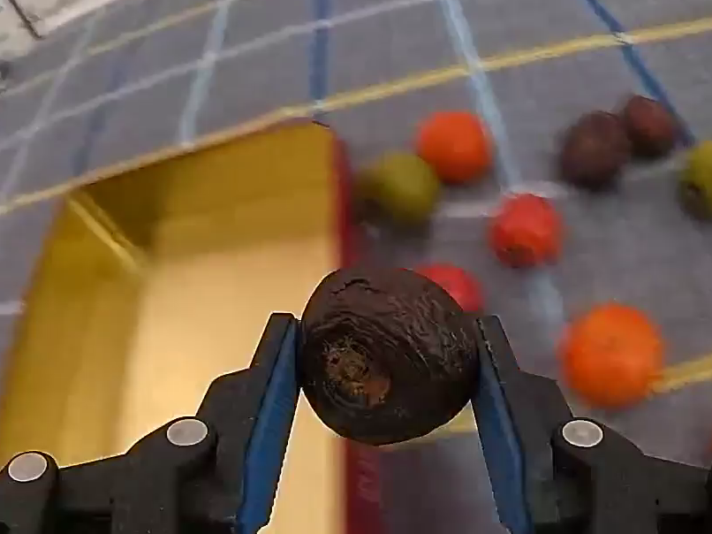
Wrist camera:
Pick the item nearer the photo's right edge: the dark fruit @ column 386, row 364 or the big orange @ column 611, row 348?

the big orange

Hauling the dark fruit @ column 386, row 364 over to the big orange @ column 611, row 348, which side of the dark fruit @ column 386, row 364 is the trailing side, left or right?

left

